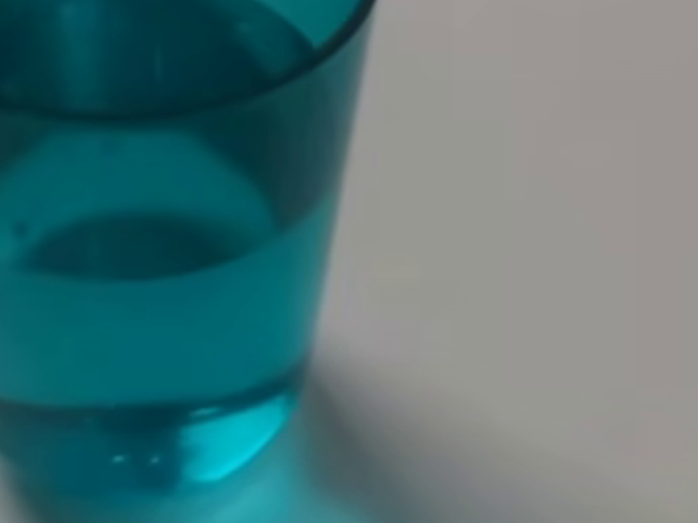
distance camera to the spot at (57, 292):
161 mm.
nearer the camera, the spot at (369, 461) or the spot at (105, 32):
The spot at (105, 32).
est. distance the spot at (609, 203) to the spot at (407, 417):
75 mm.
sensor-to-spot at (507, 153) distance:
288 mm.
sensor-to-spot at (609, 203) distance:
283 mm.
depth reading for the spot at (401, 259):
264 mm.
